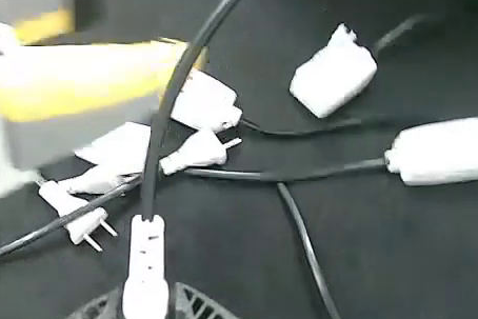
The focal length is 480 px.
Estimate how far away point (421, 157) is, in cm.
28.2
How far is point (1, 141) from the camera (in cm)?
12.5
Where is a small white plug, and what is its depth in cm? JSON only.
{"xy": [202, 150], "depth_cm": 28.3}
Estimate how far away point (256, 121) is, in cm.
30.6
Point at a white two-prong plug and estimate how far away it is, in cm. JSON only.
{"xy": [55, 195], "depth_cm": 27.3}
